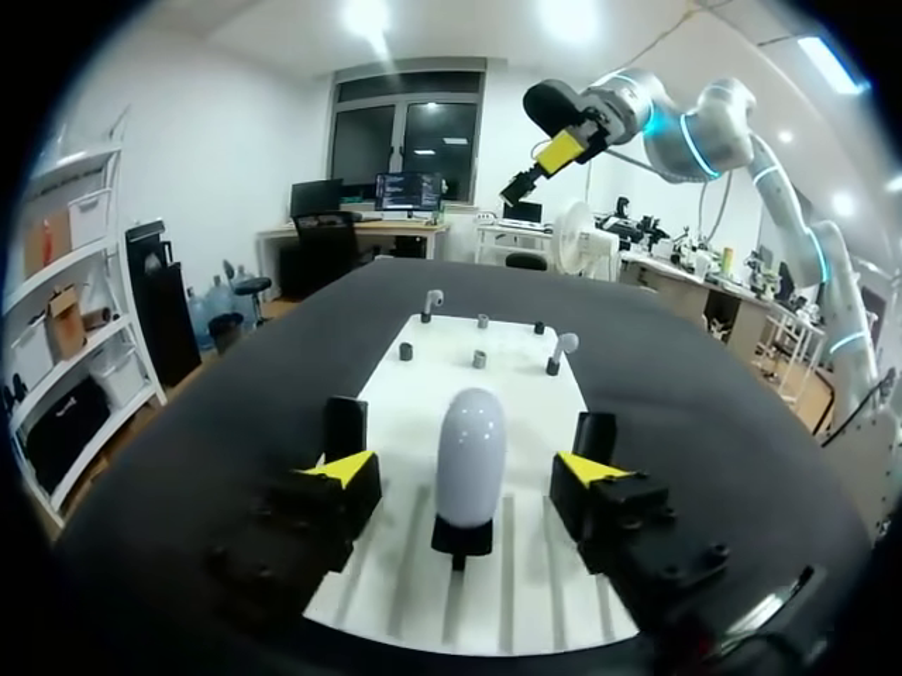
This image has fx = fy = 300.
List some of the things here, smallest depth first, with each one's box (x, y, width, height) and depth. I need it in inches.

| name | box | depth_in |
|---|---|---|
| white board | [304, 315, 333, 341] | 3.2 |
| white oval object | [435, 389, 71, 139] | 3.6 |
| white fan | [551, 201, 69, 81] | 44.0 |
| black office chair | [295, 211, 80, 86] | 66.5 |
| black office chair | [506, 254, 42, 18] | 75.0 |
| computer monitor | [375, 172, 68, 39] | 84.9 |
| computer monitor | [503, 201, 40, 23] | 86.3 |
| computer monitor | [289, 179, 53, 39] | 87.1 |

